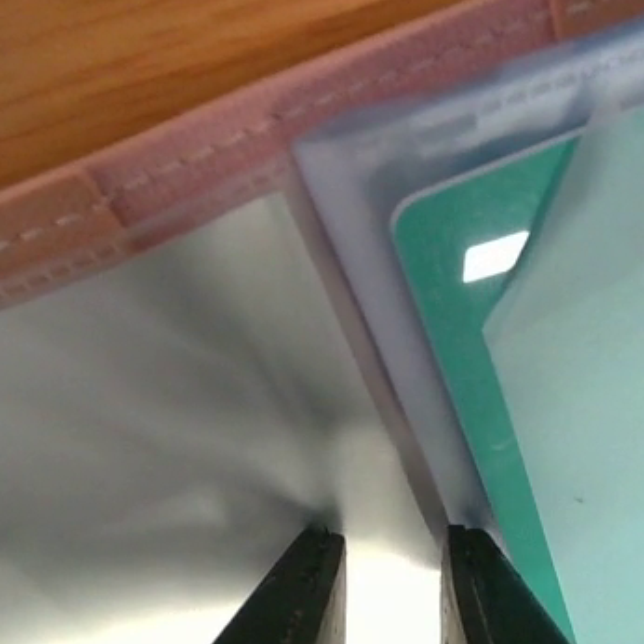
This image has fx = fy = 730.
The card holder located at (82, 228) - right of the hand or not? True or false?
false
